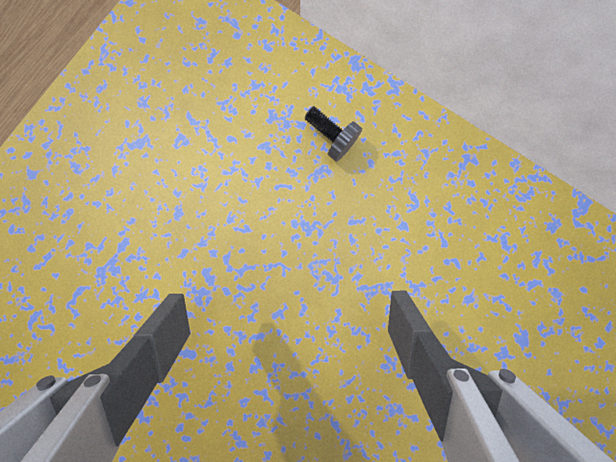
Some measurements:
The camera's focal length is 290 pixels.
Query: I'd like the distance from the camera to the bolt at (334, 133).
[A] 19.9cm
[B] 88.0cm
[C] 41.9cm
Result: [A]
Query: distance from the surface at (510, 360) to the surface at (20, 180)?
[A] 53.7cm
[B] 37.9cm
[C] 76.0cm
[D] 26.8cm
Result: [B]
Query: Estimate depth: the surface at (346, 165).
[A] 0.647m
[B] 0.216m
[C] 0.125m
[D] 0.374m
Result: [B]
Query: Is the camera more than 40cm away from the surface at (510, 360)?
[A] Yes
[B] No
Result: [B]
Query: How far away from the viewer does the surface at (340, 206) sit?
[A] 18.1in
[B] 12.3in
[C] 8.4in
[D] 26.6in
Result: [C]
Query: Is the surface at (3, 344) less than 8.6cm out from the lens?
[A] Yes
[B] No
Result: [B]
